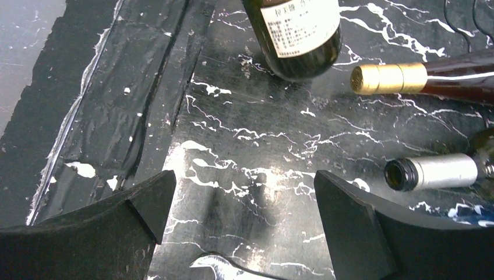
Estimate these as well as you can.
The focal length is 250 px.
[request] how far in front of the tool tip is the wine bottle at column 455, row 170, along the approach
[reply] That'd be 1.4 in.
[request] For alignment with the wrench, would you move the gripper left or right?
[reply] Left, judging by the image.
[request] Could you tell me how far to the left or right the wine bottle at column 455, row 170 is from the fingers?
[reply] About 7.0 in to the right, I think.
